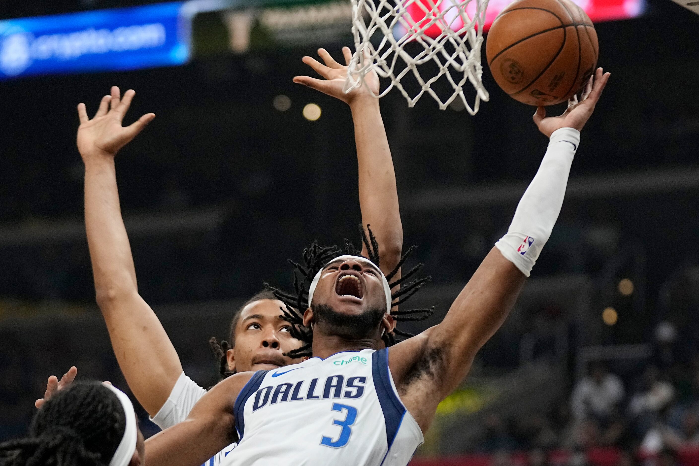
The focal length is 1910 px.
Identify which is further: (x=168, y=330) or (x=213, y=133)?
(x=213, y=133)

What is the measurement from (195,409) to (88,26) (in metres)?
15.0

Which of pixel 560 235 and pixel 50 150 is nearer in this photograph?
pixel 560 235

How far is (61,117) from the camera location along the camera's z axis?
3027cm

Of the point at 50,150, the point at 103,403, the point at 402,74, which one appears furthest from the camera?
the point at 50,150

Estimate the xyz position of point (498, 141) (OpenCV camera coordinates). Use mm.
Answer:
(2327, -1437, 29787)

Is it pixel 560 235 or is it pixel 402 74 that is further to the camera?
pixel 560 235

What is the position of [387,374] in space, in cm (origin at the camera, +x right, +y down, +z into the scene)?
(11, 40, 534)

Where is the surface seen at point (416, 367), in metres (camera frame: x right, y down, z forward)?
(0.19, 0.38, 5.38)

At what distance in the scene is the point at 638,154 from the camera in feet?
92.6

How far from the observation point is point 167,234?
1210 inches

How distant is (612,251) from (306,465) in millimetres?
21667

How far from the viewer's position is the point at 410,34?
668 centimetres

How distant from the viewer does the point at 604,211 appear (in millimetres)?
27771

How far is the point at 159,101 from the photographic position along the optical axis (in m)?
28.4

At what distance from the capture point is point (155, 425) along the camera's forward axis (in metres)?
22.7

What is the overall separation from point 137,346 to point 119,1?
15330mm

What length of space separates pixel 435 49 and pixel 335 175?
22.1m

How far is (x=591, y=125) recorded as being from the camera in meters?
28.1

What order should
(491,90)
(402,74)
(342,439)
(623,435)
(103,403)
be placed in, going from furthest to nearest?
1. (491,90)
2. (623,435)
3. (402,74)
4. (342,439)
5. (103,403)

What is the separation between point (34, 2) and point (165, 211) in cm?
941

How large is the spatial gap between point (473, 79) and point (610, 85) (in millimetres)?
22331

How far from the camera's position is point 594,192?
27926 millimetres
